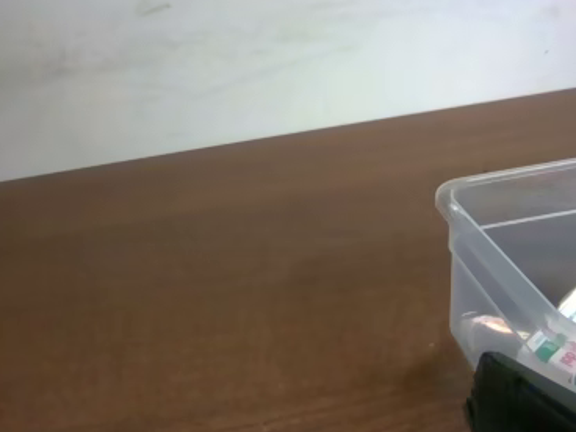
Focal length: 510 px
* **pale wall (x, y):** (196, 28)
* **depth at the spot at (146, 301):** 38.0 cm
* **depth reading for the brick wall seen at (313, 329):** brick wall not found
